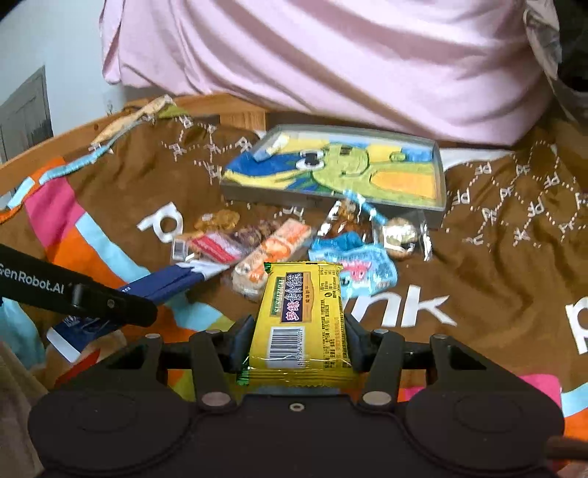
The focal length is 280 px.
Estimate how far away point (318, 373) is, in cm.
10.5
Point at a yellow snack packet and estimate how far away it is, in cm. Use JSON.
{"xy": [298, 344], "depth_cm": 11.7}
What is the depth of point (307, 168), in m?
0.488
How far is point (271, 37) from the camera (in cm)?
44.2
